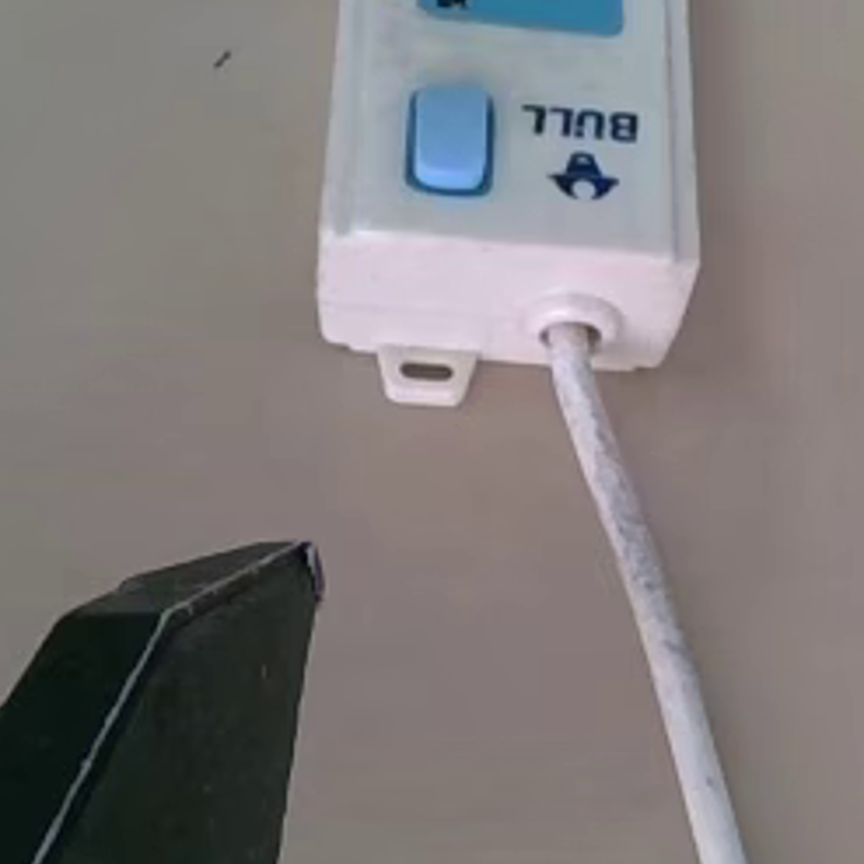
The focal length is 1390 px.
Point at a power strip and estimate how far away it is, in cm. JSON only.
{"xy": [505, 148], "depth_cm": 21.2}
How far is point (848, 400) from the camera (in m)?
0.256
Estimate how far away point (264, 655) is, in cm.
9.2
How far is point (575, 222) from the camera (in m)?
0.209
